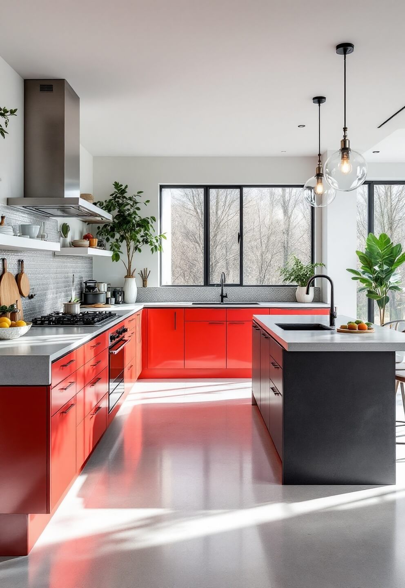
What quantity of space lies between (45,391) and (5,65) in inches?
98.6

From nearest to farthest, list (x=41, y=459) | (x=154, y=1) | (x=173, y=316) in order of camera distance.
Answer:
1. (x=41, y=459)
2. (x=154, y=1)
3. (x=173, y=316)

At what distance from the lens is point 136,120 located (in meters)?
4.70

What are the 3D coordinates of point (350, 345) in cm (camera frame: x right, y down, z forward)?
(89, 31, 282)

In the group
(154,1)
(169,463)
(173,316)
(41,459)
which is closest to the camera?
(41,459)

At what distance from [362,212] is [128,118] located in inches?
144

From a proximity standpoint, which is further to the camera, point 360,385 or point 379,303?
point 379,303

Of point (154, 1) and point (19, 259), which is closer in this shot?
point (154, 1)

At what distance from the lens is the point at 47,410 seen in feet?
7.21

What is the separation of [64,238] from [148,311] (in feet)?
4.57

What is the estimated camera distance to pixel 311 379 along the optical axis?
2.87 metres

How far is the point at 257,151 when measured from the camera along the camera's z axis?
6.02 m

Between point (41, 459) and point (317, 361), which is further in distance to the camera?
point (317, 361)

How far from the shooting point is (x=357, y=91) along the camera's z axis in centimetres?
390

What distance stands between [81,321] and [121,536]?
165 centimetres

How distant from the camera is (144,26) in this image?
2.88 meters

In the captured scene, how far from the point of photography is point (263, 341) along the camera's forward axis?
3.84 metres

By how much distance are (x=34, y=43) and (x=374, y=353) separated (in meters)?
2.96

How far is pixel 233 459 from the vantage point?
330 centimetres

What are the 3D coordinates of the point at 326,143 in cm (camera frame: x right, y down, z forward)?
(148, -179, 561)

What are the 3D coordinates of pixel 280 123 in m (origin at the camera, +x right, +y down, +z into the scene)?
(0.80, -1.75, 4.83)

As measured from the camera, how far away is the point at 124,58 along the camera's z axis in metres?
3.32

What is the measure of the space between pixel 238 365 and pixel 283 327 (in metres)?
2.04
